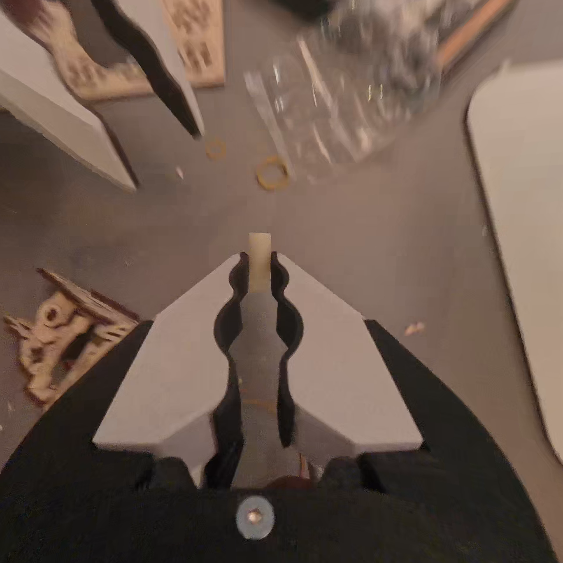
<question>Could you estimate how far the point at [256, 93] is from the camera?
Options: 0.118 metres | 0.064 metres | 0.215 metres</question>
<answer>0.215 metres</answer>
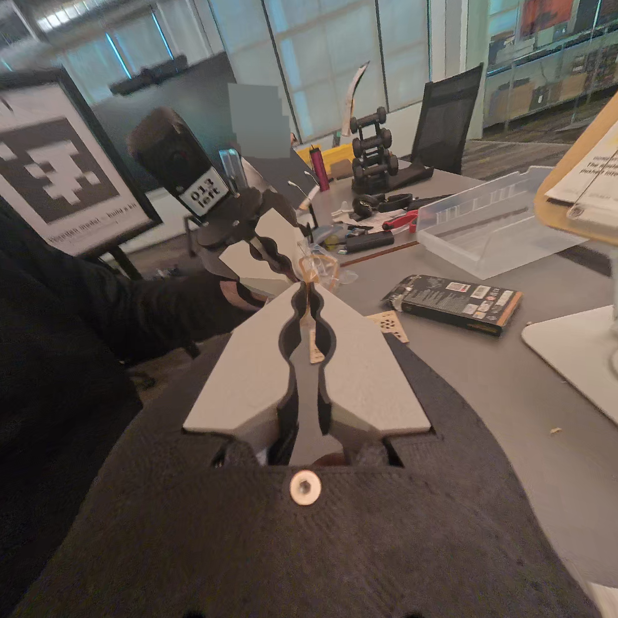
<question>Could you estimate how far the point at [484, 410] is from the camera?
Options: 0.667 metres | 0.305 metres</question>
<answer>0.305 metres</answer>
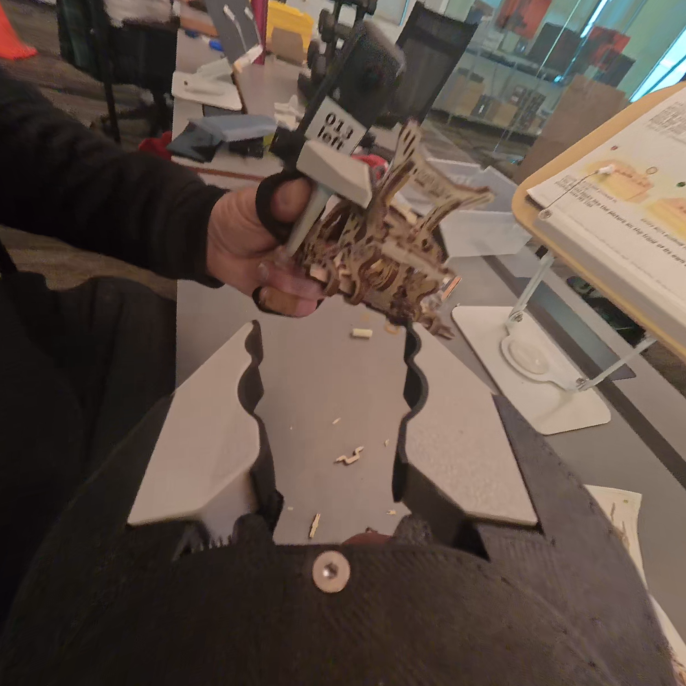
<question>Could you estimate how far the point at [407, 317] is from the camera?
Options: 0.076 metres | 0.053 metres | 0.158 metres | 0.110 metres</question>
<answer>0.158 metres</answer>
